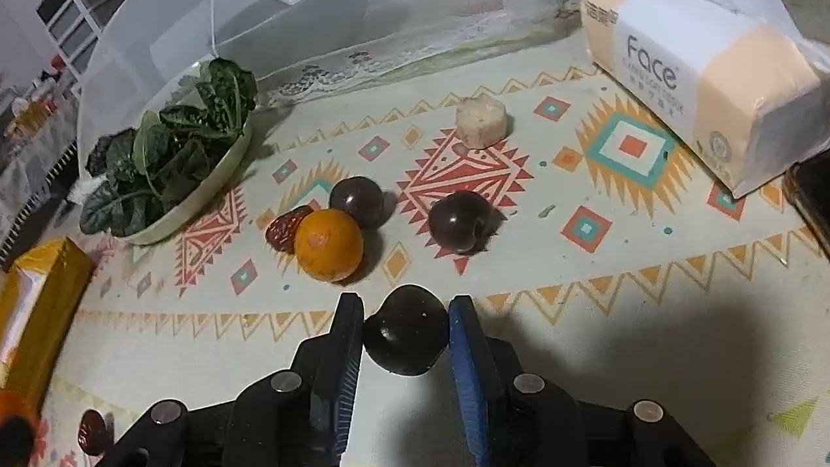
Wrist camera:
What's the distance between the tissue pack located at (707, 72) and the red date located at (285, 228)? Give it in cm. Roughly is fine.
~21 cm

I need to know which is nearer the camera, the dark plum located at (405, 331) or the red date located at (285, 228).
the dark plum

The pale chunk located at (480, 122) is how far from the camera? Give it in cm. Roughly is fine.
~21 cm

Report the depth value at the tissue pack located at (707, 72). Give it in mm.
~119 mm

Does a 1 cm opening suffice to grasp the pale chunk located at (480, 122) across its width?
no

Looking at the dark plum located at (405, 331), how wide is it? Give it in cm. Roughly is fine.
~3 cm

